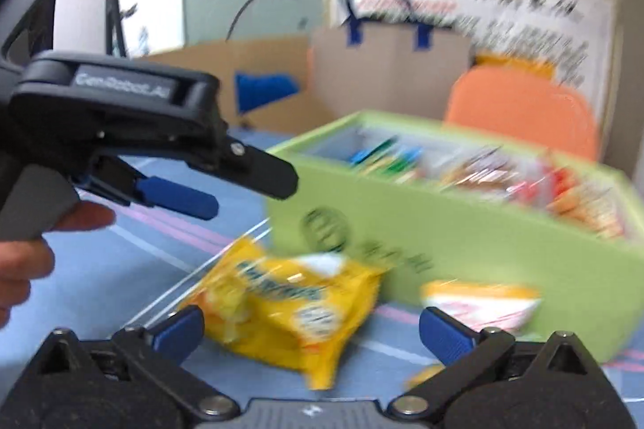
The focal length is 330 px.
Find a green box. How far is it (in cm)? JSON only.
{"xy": [597, 285], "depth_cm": 13.5}
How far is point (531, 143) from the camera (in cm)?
55.8
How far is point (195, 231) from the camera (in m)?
0.31
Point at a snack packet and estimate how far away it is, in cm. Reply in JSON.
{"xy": [283, 312], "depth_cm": 17.2}
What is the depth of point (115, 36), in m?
0.63
